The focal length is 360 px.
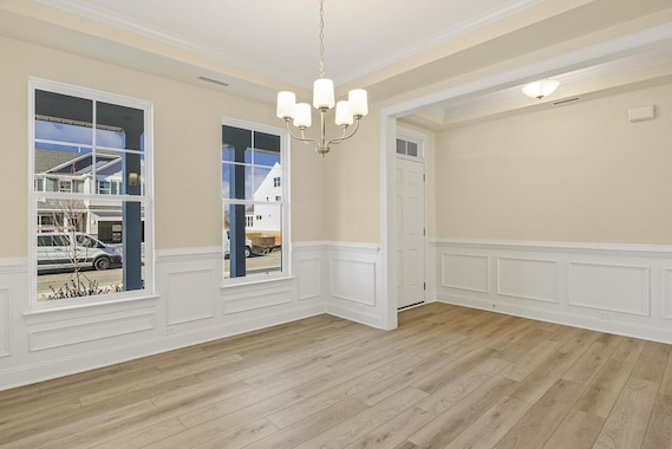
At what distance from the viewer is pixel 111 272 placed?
3.46m

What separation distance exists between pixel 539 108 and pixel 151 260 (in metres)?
5.06

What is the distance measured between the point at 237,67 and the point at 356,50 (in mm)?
1243

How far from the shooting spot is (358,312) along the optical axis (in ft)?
15.7

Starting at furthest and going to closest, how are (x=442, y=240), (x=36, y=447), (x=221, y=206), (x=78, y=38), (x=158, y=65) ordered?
(x=442, y=240) → (x=221, y=206) → (x=158, y=65) → (x=78, y=38) → (x=36, y=447)

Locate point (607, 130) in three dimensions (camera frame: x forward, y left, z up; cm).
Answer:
(440, -321, 112)

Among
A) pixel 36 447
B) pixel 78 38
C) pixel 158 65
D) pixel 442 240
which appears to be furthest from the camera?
pixel 442 240

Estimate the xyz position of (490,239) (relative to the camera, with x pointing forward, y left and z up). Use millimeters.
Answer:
(5429, -2271, -215)

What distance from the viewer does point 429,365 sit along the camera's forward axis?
3.40 metres

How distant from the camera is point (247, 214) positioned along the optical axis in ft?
14.6

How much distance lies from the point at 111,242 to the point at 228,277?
4.27 feet

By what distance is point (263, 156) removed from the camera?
4.60 meters

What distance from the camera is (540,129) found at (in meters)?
4.92

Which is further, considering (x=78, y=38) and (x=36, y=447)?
(x=78, y=38)

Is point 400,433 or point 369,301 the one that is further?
point 369,301

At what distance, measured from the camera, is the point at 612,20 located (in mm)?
2771

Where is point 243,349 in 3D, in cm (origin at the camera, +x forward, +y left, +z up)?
(377, 97, -130)

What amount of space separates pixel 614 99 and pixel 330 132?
11.3ft

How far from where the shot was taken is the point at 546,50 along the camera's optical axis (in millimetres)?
3174

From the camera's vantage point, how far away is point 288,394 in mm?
2830

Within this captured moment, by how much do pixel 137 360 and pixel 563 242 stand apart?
5.11 meters

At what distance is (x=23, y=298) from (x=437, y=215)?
17.5 ft
